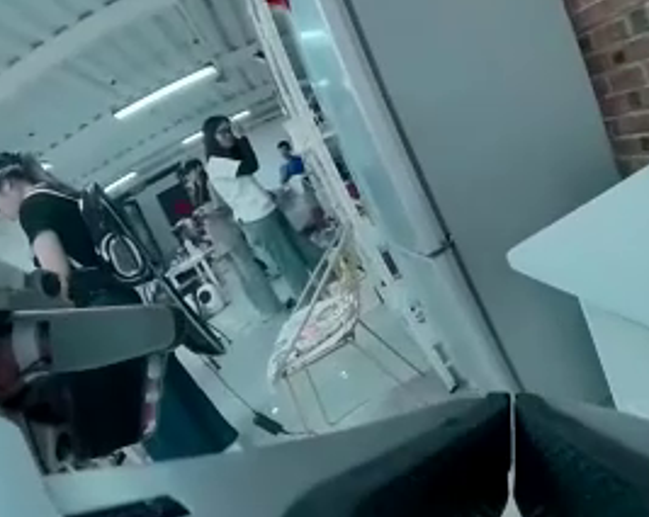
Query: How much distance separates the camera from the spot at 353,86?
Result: Depth: 614 mm.
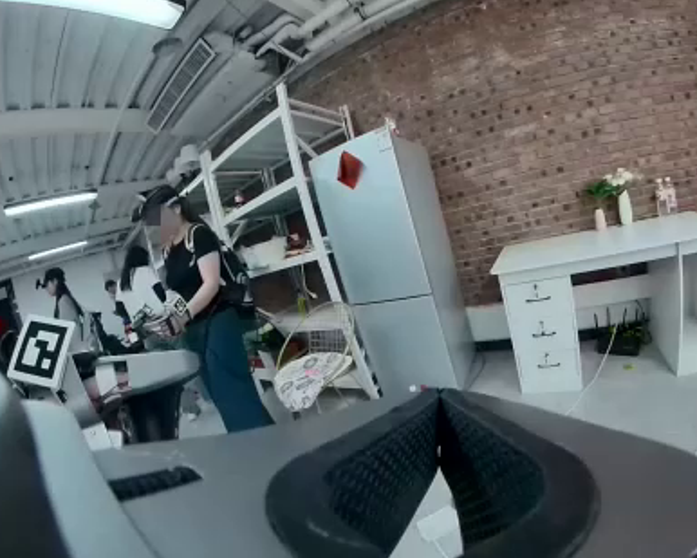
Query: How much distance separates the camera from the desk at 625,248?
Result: Depth: 738 mm.
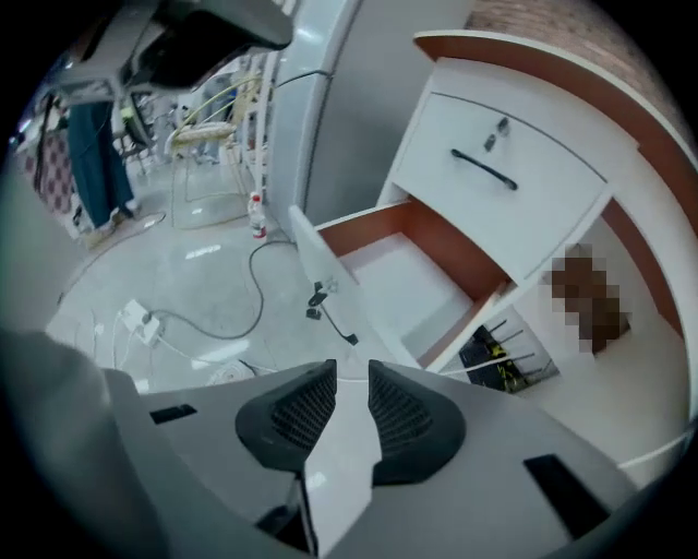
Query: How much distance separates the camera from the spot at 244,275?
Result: Depth: 605 mm.
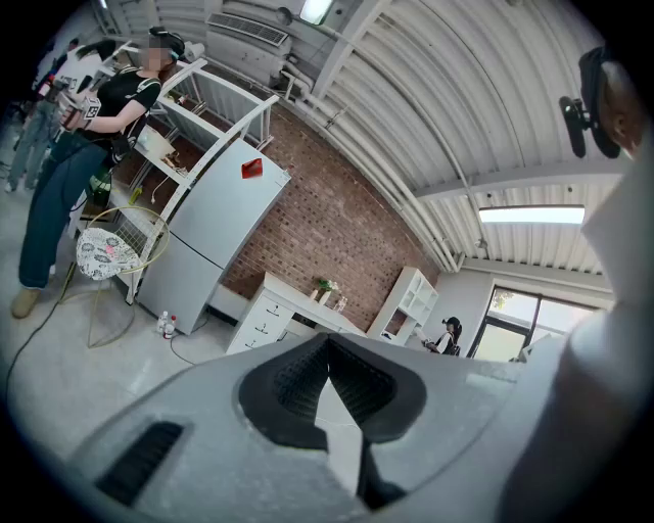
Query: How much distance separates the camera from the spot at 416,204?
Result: Depth: 1892 mm.
